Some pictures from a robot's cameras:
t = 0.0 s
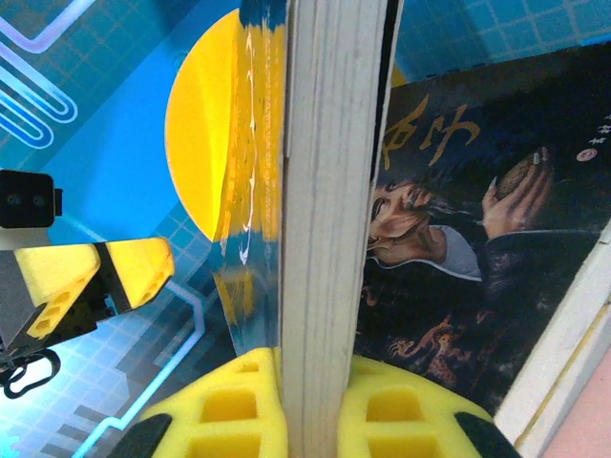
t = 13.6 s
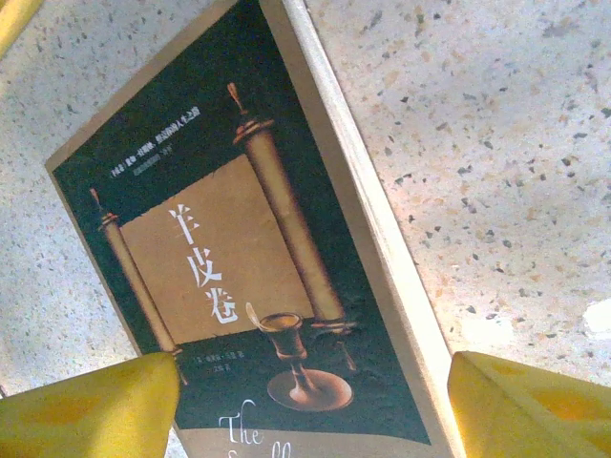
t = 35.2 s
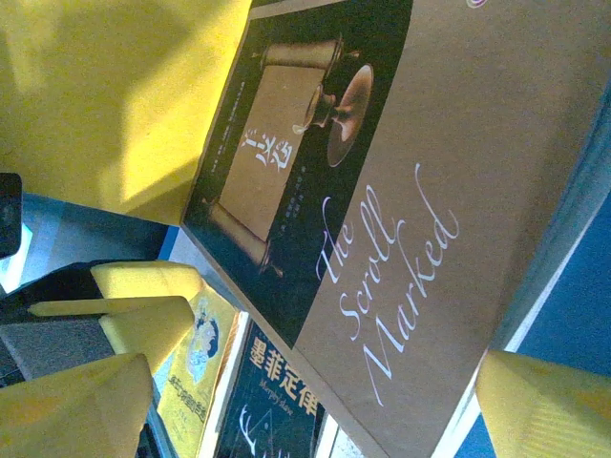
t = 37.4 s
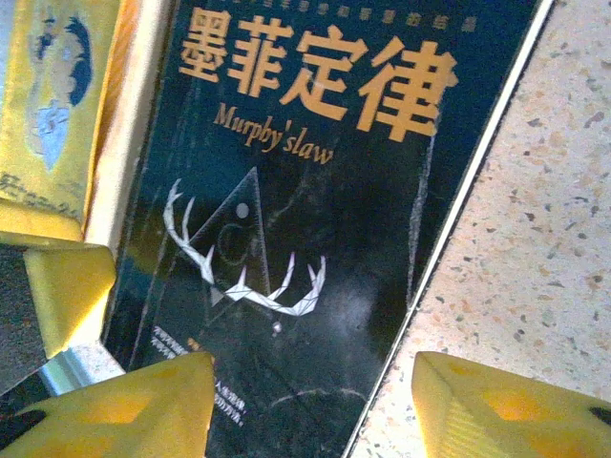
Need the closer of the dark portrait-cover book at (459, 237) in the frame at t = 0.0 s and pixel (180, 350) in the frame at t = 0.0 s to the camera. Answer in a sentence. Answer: Of the dark portrait-cover book at (459, 237) in the frame at t = 0.0 s and pixel (180, 350) in the frame at t = 0.0 s, the shallower in depth is the dark portrait-cover book at (459, 237) in the frame at t = 0.0 s.
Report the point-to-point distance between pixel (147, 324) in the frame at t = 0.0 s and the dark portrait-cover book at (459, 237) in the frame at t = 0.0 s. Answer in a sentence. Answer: As the crow flies, pixel (147, 324) in the frame at t = 0.0 s to the dark portrait-cover book at (459, 237) in the frame at t = 0.0 s is 0.695m.
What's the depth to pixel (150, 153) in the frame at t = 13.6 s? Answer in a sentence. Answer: In camera coordinates, pixel (150, 153) in the frame at t = 13.6 s has a depth of 0.140m.
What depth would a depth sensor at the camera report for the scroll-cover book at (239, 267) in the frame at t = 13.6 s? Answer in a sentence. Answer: The depth of the scroll-cover book at (239, 267) in the frame at t = 13.6 s is 0.134m.
